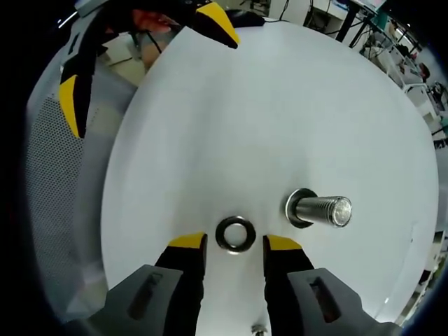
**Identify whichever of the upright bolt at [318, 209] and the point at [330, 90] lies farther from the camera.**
the point at [330, 90]

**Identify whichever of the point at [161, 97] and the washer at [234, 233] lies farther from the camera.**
the point at [161, 97]

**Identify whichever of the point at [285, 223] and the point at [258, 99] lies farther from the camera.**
the point at [258, 99]

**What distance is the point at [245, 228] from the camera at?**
approximately 0.126 m

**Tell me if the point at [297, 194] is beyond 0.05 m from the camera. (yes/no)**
yes

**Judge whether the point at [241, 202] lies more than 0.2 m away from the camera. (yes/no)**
no

